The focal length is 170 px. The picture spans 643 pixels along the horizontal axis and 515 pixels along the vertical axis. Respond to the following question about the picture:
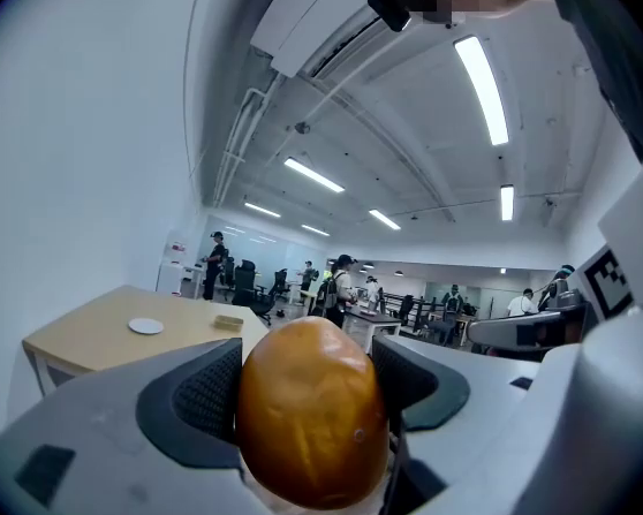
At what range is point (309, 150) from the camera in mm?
3147

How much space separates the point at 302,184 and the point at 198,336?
460.8cm

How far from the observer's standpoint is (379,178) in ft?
11.76

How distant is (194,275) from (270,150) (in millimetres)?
4260

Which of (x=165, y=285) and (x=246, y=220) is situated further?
(x=246, y=220)

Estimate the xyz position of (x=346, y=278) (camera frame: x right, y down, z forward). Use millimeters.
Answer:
(314, 262, 2182)

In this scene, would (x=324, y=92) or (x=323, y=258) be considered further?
(x=323, y=258)

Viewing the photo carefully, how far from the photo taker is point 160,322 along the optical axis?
59.4cm

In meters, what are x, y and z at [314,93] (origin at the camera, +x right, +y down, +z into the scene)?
(-0.062, -2.259, 1.863)

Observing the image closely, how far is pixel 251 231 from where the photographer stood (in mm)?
5034

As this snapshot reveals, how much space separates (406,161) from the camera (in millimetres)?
2546

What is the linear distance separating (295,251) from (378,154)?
12.397 ft

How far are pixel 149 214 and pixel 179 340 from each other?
1145mm

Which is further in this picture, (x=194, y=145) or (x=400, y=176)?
(x=400, y=176)

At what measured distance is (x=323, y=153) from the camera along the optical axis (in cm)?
319.2

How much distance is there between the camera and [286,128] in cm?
258.1

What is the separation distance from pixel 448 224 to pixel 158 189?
6.24 metres

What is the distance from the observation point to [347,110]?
71.35 inches

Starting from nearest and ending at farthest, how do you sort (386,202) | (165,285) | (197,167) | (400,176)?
(165,285)
(197,167)
(400,176)
(386,202)

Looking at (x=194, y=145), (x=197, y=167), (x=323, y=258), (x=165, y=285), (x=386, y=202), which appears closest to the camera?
(x=194, y=145)

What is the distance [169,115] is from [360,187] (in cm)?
405.3

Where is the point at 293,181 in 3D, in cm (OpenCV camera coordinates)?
(-75.3, -208.8, 447.9)

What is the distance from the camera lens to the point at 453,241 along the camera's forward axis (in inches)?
173.99
